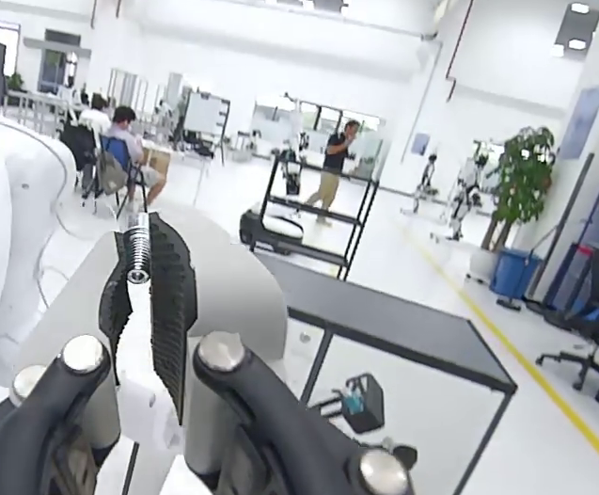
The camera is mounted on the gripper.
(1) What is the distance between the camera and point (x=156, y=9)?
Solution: Roughly 262.6in.
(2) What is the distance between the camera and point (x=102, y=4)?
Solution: Roughly 245.1in.
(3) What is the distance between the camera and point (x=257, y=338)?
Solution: Roughly 4.0in.
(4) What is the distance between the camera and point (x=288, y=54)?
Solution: Roughly 276.3in.
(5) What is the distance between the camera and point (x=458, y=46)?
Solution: Roughly 278.1in.
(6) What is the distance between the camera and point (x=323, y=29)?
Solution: Roughly 275.9in.
